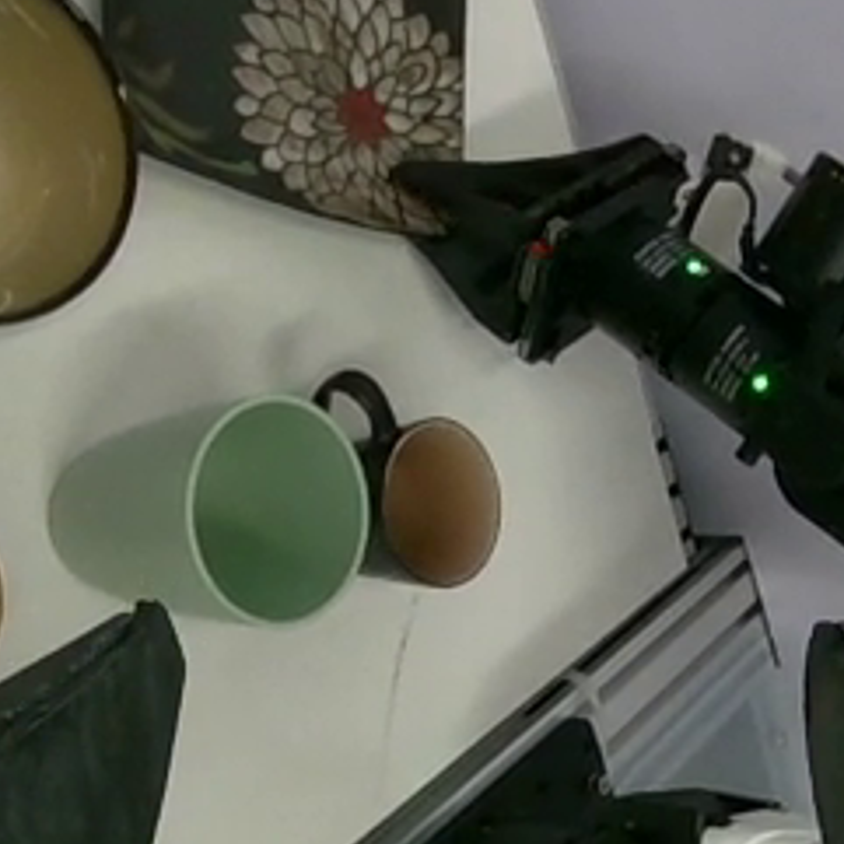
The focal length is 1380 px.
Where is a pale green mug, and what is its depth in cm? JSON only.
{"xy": [222, 513], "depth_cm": 52.1}
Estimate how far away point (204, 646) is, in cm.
56.4
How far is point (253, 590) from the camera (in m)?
0.489
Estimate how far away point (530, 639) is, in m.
0.722
